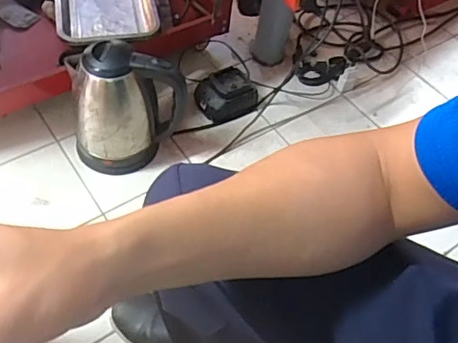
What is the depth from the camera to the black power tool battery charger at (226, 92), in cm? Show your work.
Opposite edges: (196, 106), (254, 84)
Actual size parallel to the image plane ≈ 13.3 cm
Size in the image = √((254 − 196)² + (106 − 84)²) = 62 px
Focal length ≈ 530 px
Depth = focal length × actual size / size in the image = 530 × 13.3 / 62 = 113.7 cm
